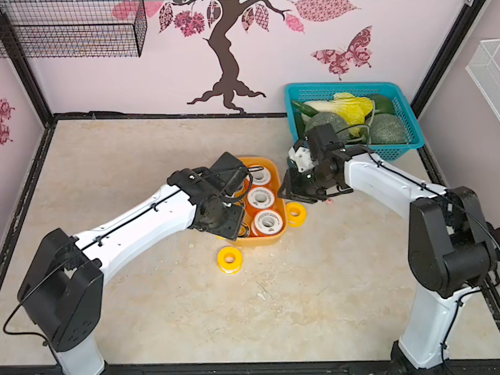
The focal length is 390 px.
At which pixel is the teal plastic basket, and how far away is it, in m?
(306, 93), 1.193 m
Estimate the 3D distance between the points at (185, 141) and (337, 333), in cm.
65.1
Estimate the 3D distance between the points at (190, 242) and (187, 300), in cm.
14.0
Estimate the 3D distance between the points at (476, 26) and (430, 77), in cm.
18.4
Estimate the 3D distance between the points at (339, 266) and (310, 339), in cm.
18.8
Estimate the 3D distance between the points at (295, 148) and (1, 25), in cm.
80.0
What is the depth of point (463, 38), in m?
1.03
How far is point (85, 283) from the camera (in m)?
0.43
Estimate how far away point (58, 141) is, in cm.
117.8
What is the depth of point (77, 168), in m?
1.12
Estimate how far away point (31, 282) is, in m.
0.48
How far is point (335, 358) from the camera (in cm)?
79.6
